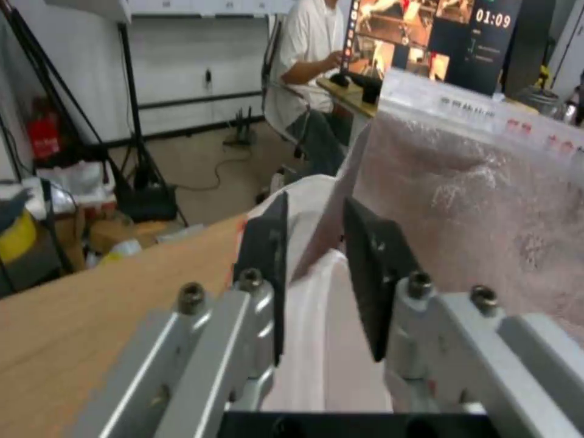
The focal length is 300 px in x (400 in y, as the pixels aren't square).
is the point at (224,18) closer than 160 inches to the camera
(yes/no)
Yes
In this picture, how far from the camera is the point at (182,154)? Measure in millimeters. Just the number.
2614
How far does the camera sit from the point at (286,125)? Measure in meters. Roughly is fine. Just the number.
1.86
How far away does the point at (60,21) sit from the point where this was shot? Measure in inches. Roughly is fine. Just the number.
79
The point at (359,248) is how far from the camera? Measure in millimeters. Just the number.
114
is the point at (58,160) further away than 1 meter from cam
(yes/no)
Yes
